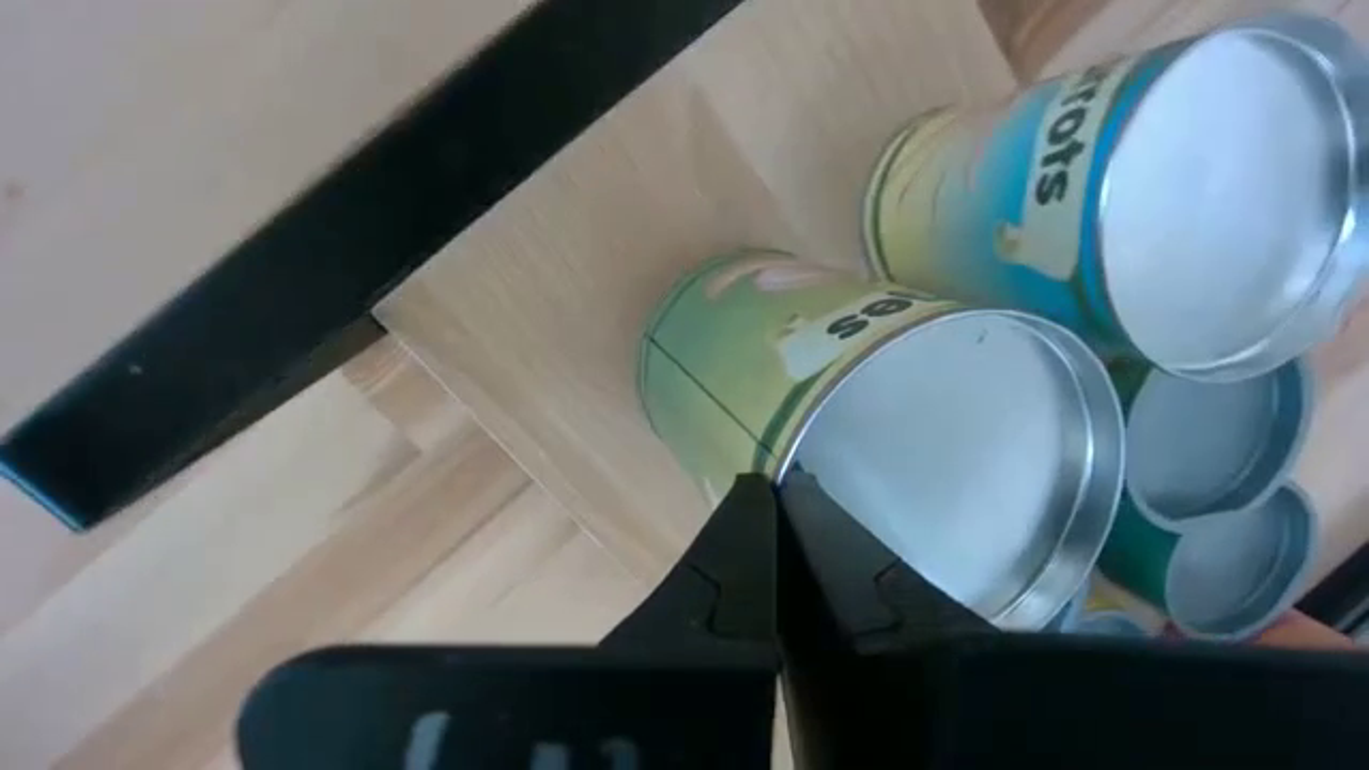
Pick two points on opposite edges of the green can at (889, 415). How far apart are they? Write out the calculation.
Real size ≈ 11.5 cm
Edges: (655, 316), (1111, 510)
Apparent size = √((1111 - 655)² + (510 - 316)²) = 496 px
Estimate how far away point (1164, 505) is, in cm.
19.4
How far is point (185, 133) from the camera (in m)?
0.205
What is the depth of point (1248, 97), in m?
0.120
